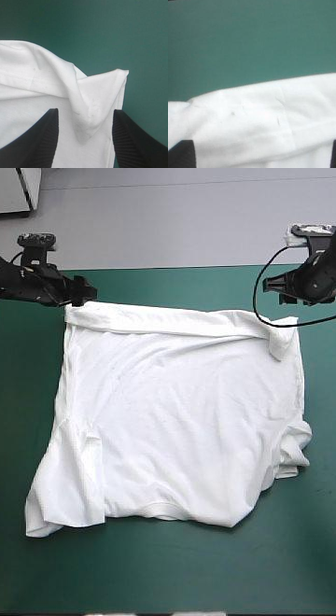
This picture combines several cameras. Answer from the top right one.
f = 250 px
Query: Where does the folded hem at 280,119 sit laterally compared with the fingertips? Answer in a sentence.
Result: The lateral offset of the folded hem at 280,119 from the gripper fingertips is 1.8 cm right.
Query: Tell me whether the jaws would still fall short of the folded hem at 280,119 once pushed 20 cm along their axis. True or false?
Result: False
